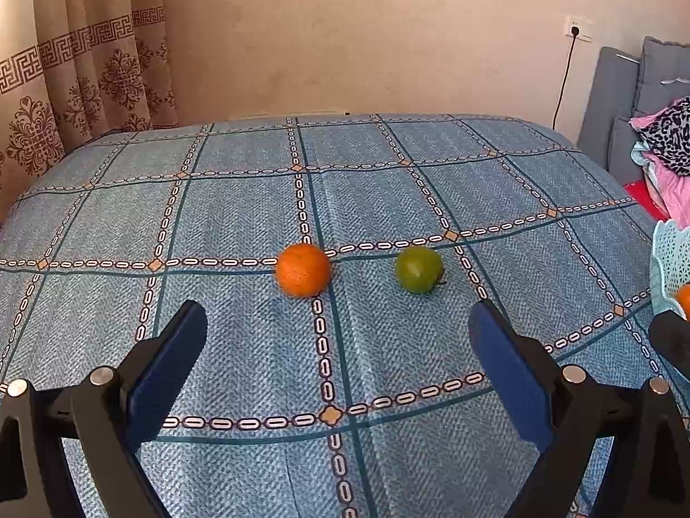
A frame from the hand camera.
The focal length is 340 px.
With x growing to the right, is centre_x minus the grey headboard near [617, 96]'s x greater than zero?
No.

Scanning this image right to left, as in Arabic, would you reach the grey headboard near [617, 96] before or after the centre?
Before.

